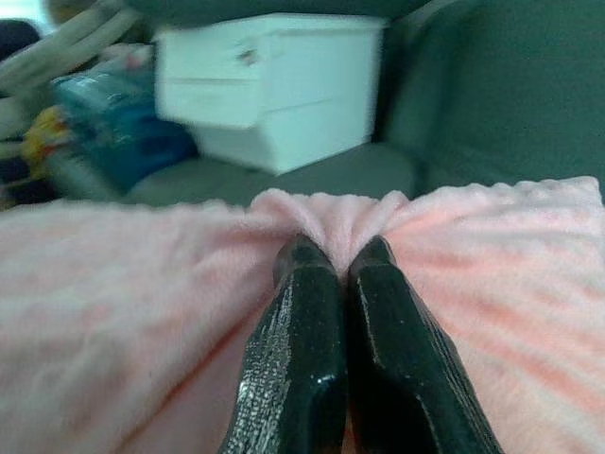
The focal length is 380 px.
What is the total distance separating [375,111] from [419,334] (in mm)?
981

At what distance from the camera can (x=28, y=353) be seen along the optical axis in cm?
10.5

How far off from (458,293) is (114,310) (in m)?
0.098

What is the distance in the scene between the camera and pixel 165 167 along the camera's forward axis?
3.068 feet

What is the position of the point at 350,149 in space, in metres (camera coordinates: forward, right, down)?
(0.920, 0.112, -0.170)

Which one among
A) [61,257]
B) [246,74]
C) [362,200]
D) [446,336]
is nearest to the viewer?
[446,336]

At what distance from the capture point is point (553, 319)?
0.332 feet

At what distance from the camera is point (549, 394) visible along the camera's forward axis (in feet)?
0.278

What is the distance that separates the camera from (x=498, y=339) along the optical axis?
0.096 m

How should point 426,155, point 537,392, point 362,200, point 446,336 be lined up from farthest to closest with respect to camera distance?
point 426,155, point 362,200, point 537,392, point 446,336

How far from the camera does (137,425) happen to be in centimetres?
8.2

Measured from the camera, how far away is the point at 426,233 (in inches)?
4.61

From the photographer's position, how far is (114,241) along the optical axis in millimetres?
161

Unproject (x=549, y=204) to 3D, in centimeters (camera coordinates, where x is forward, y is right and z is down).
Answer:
(14.5, 9.3, -0.6)

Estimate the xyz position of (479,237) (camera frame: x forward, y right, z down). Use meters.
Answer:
(0.117, 0.054, 0.005)

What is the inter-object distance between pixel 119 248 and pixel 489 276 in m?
0.135

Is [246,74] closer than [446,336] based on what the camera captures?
No

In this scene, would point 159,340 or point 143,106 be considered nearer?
point 159,340

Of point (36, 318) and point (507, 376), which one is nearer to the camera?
point (507, 376)

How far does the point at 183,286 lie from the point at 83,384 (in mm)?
34

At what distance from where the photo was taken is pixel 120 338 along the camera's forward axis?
99mm

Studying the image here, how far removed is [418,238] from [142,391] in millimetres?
83

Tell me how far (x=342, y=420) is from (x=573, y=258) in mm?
97
